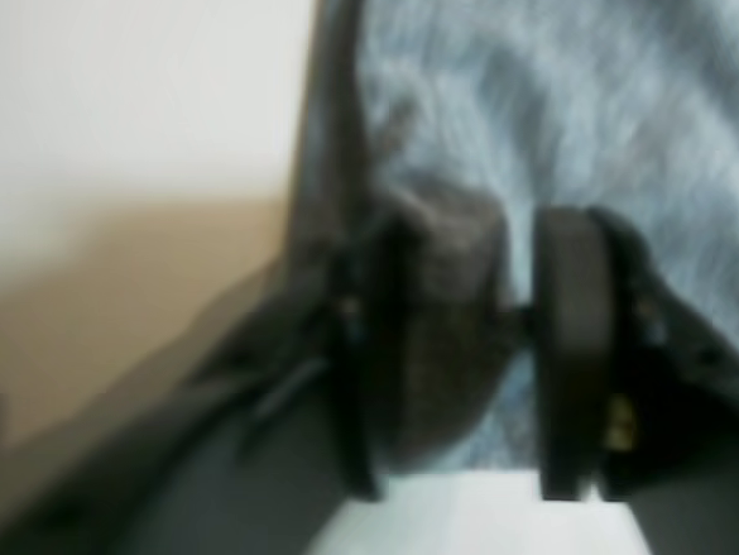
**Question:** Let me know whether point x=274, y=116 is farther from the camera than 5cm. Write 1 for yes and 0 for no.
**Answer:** 1

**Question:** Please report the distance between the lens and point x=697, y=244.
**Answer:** 13.1cm.

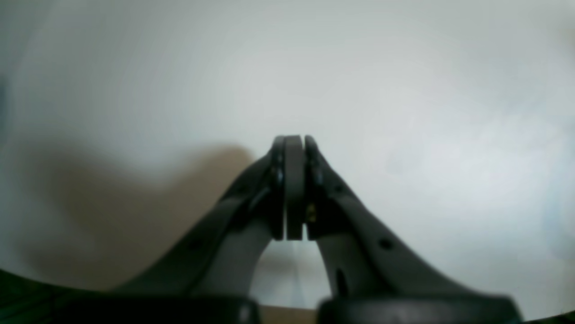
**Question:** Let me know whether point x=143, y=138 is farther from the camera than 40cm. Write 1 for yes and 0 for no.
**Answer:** 0

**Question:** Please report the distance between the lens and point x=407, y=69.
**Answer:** 15.0cm.

